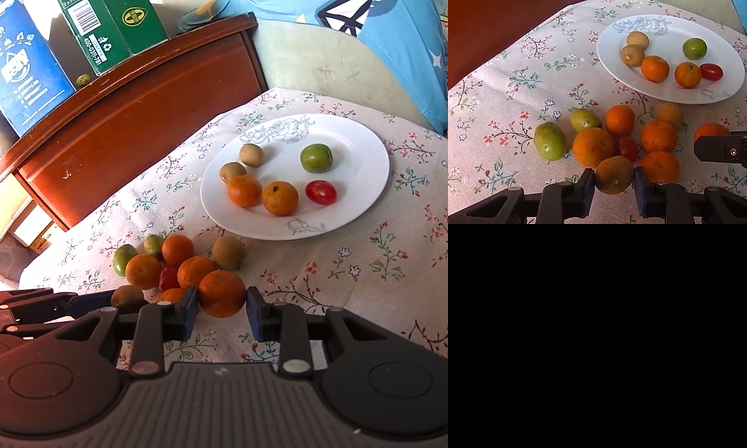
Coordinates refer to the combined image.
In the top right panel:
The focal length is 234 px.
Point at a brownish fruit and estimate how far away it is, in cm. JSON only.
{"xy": [614, 175], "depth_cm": 14.3}
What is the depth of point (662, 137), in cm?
19.2
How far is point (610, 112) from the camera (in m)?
0.209
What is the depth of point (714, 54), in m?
0.311
